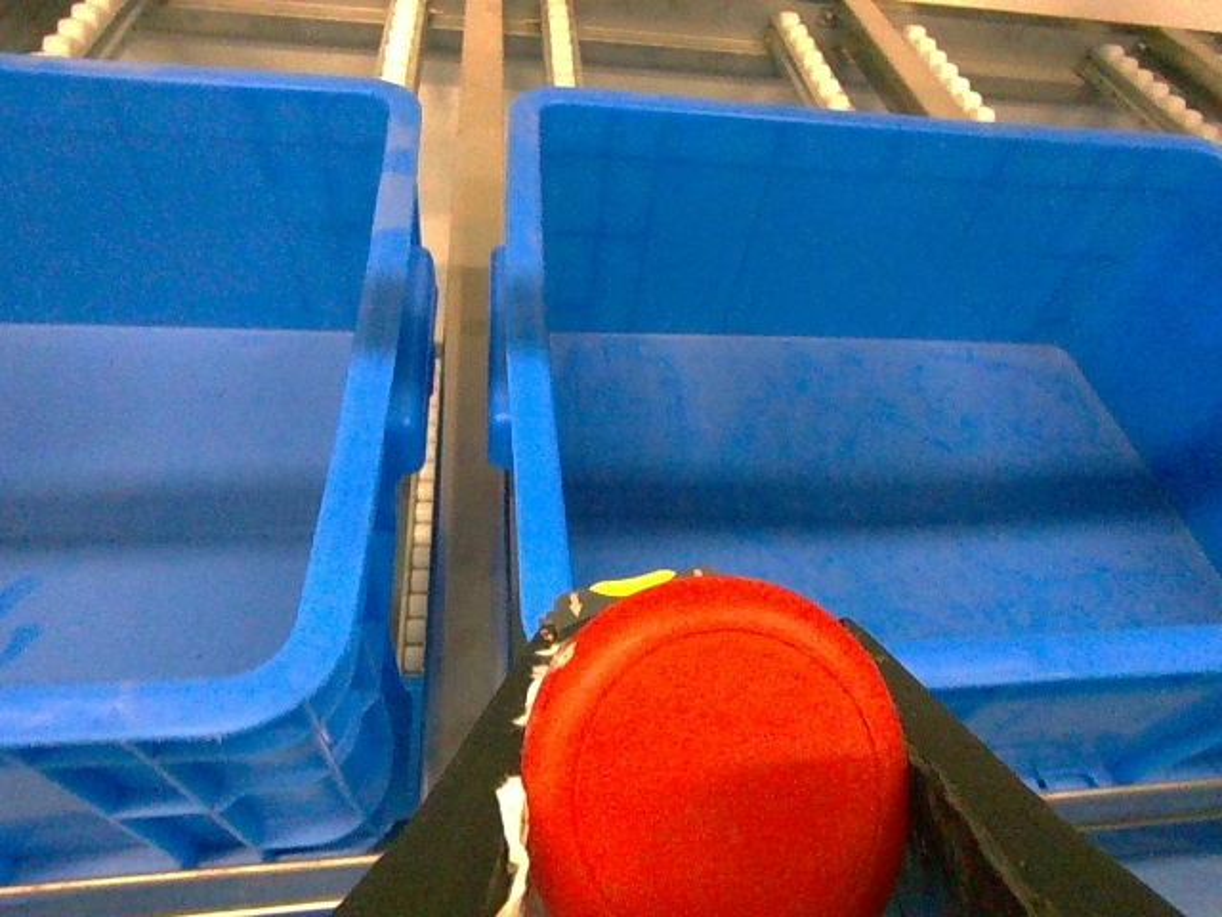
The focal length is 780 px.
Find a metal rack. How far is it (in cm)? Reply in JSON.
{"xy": [1037, 62], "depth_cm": 101.5}
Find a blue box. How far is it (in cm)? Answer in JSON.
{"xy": [218, 297], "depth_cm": 44.4}
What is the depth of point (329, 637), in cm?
19.0
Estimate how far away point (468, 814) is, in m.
0.063
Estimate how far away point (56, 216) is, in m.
0.394
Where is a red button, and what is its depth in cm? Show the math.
Position in the image: (715, 759)
Edge pixels: (526, 746), (904, 746)
Span in pixels = 904 - 526 = 378 px
True span ≈ 3.4 cm
Distance = focal length × true span / span in pixels = 780 × 3.4 / 378 = 7.0 cm
